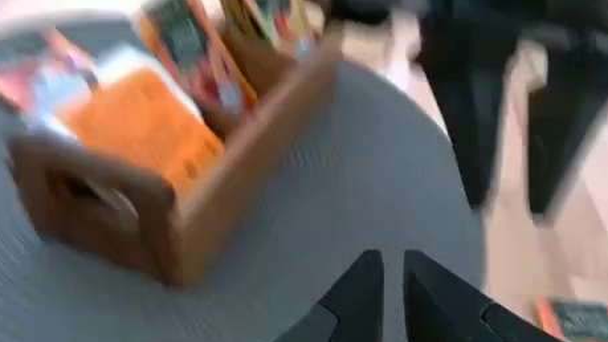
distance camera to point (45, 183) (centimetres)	19
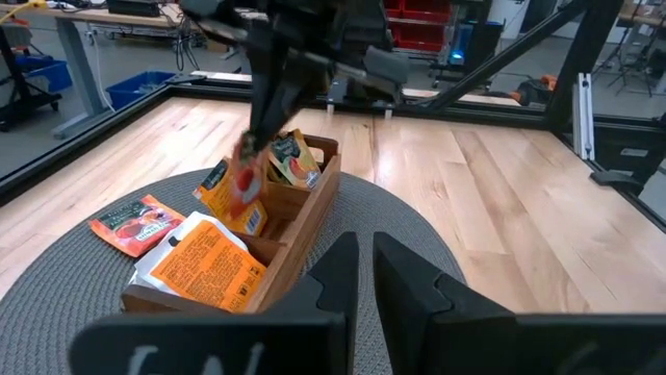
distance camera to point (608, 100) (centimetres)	348
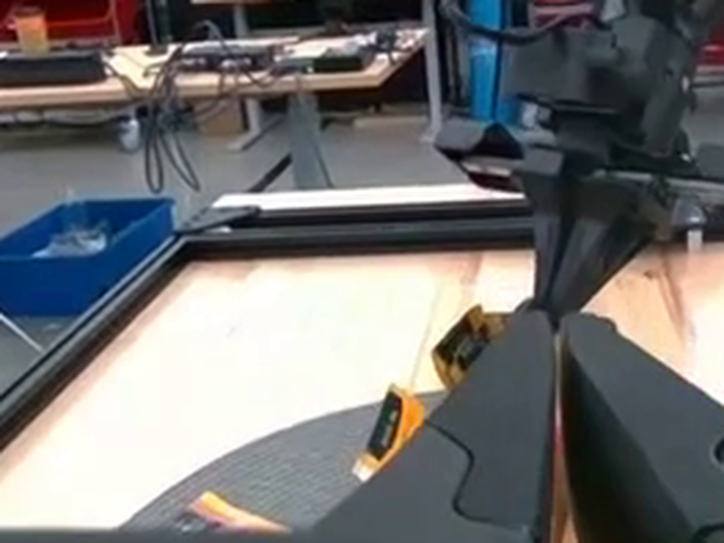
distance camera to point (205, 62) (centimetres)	217
